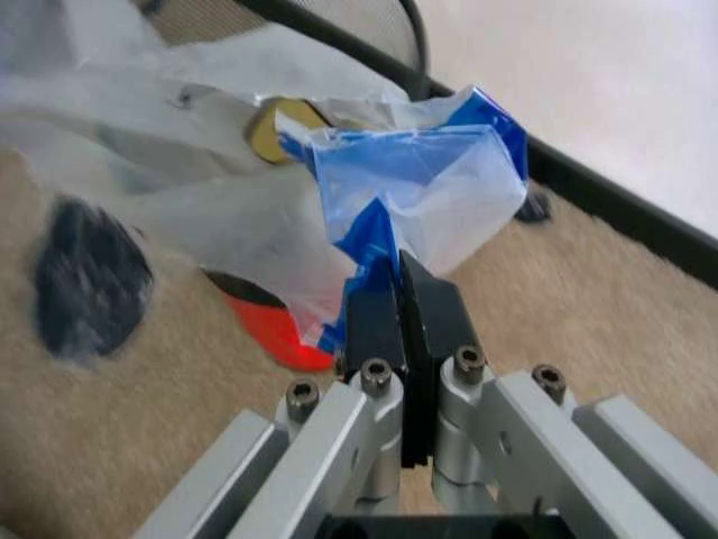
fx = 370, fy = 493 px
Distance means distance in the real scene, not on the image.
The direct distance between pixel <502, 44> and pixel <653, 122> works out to 7.0 inches.
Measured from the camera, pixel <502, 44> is 17.5 inches away.
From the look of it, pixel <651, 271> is 18.3 inches from the camera.
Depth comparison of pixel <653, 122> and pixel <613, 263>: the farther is pixel <613, 263>.
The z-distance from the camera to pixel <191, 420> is 16.5 inches.
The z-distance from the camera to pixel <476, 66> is 19.0 inches.
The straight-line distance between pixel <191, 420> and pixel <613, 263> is 21.6 inches.
